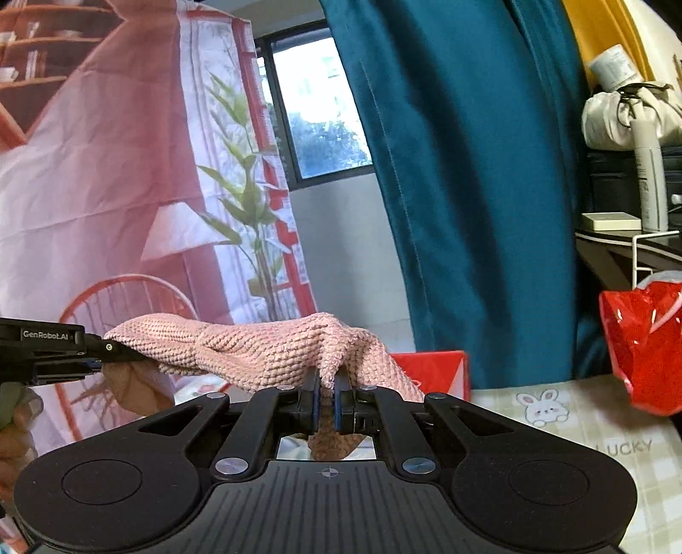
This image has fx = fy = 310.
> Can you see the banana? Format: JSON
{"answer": false}
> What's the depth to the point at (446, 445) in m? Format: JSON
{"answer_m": 0.068}
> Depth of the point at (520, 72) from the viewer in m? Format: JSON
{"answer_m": 0.269}
